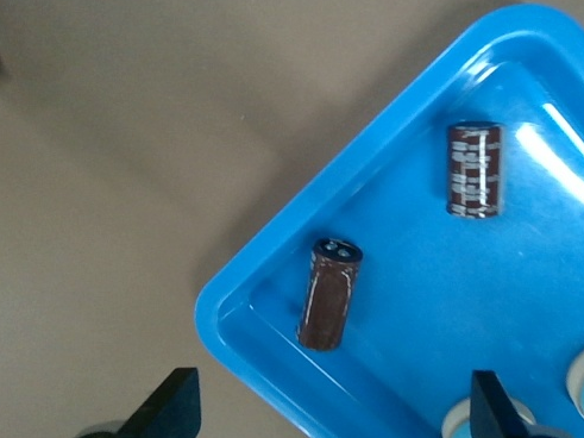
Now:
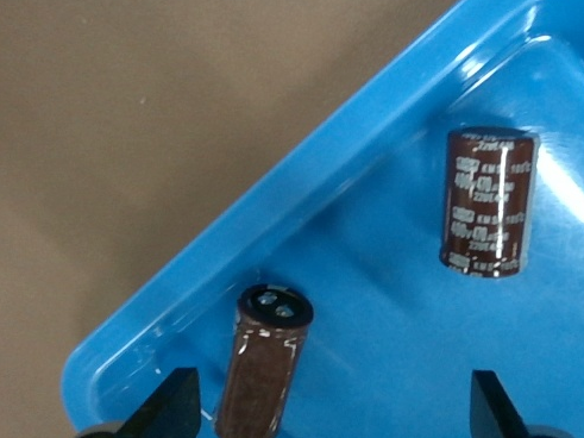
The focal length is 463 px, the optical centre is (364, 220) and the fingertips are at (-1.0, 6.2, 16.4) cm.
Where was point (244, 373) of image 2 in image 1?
[318, 296]
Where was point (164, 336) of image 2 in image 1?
[257, 279]
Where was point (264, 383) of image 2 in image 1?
[332, 303]
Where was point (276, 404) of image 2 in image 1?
[340, 318]
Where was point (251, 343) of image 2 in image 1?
[323, 273]
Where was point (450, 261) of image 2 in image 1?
[452, 209]
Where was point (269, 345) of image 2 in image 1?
[335, 275]
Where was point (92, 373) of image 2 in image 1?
[214, 306]
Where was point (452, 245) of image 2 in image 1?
[453, 199]
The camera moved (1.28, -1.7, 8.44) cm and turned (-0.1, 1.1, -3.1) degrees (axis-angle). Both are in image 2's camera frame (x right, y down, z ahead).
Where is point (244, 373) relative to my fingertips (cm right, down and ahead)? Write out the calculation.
Match in image 1: (318, 296)
Lens distortion: small
With the camera's turn undone = (318, 296) rotated by (0.1, -1.1, 3.1) degrees = (305, 292)
Disparity in y = 292 - 373 = -81 px
Pixels from centre = 292 - 220 = 72 px
Depth = (focal length * move down - pixels from centre * move ahead) / disparity = (463 * (-1.7) - 72 * 8.44) / (-81) = (-787.1 - 607.68) / (-81) = -1394.78 / (-81) = 17.2 cm
Right of the camera = (x - centre x) * depth / focal length = (244 - 364) * 17.2 / 463 = -4.5 cm
Down from the camera = (y - centre y) * depth / focal length = (373 - 220) * 17.2 / 463 = 5.7 cm
From the fingertips = (right, down, depth) - fingertips = (-4.5, 5.7, 17.2) - (-1.0, 6.2, 16.4) = (-3.5, -0.5, 0.8) cm
Would the fingertips close on that exact spot? maybe
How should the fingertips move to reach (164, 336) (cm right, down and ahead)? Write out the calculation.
Match in image 1: (257, 279)
Lens distortion: small
With the camera's turn undone = (257, 279) rotated by (0.1, -1.1, 3.1) degrees = (245, 272)
Disparity in x = 245 - 164 = 81 px
Pixels from centre = 245 - 364 = -119 px
Depth = (focal length * move right - pixels from centre * move ahead) / disparity = (463 * 1.28 - (-119) * 8.44) / 81 = (592.64 - (-1004.36)) / 81 = 1597 / 81 = 19.7 cm
Right of the camera = (x - centre x) * depth / focal length = (164 - 364) * 19.7 / 463 = -8.5 cm
Down from the camera = (y - centre y) * depth / focal length = (336 - 220) * 19.7 / 463 = 4.9 cm
From the fingertips = (right, down, depth) - fingertips = (-8.5, 4.9, 19.7) - (-1.0, 6.2, 16.4) = (-7.5, -1.3, 3.3) cm
Would the fingertips close on that exact spot? no
